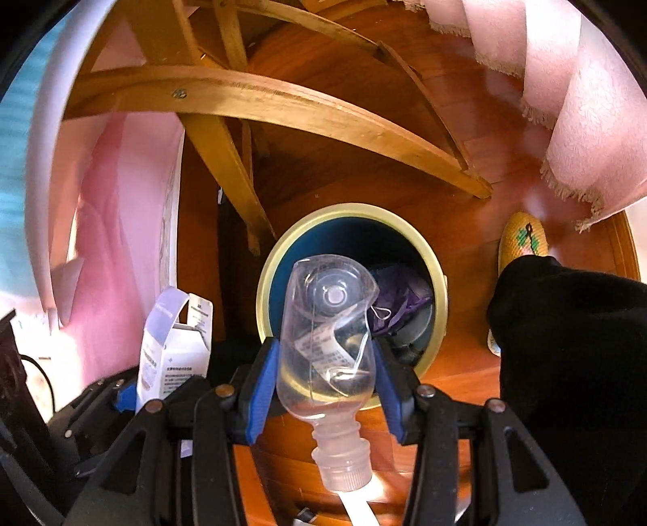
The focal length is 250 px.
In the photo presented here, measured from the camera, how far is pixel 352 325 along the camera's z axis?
115 mm

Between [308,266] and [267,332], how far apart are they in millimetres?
221

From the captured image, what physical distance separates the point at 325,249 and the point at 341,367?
0.925ft

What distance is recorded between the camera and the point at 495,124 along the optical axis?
1.285ft

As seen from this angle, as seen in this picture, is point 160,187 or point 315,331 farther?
point 160,187

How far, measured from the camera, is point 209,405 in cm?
6.7

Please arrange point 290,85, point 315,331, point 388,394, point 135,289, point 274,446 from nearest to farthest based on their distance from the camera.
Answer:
point 388,394 → point 315,331 → point 290,85 → point 135,289 → point 274,446

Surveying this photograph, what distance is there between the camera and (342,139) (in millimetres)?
220

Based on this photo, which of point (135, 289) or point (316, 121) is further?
point (135, 289)

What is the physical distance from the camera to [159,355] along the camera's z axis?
0.350 ft

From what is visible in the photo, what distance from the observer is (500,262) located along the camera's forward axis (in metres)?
0.369

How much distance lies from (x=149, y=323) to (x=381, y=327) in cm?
39.3

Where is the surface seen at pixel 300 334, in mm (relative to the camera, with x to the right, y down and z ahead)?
(-11, 26, 115)

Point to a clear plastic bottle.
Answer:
[327, 347]

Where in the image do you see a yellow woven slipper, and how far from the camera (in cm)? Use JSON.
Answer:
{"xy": [521, 239], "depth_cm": 32.1}

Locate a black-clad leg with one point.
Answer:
(566,344)

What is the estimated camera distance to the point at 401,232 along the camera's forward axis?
250 mm

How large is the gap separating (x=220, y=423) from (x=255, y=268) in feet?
2.026

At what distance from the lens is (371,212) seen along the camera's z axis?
0.267 meters

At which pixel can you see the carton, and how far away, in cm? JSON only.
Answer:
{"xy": [174, 352], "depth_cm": 11.1}

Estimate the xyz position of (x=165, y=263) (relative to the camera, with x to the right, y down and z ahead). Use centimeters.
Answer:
(-29.6, -2.9, 39.3)
